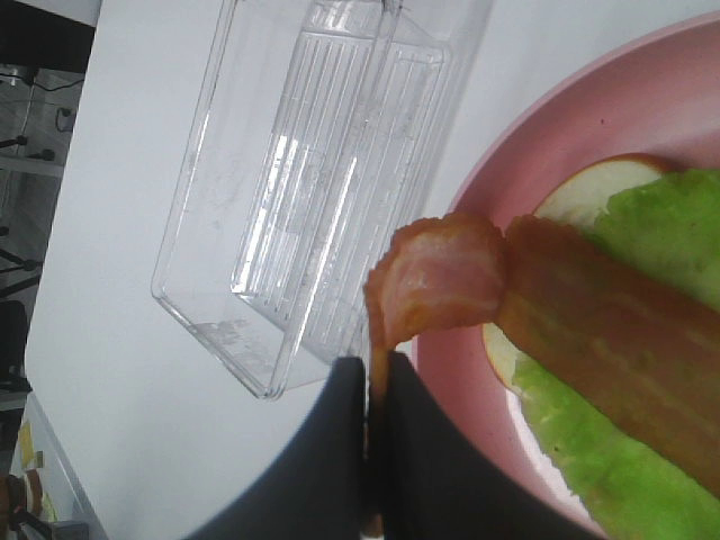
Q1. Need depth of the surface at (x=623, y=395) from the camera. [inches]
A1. 6.5

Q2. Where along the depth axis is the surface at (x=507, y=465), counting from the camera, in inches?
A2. 8.2

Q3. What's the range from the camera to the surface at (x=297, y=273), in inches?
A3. 12.7

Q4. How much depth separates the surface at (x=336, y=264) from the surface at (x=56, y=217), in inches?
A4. 12.8

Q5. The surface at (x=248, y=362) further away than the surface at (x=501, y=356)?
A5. yes

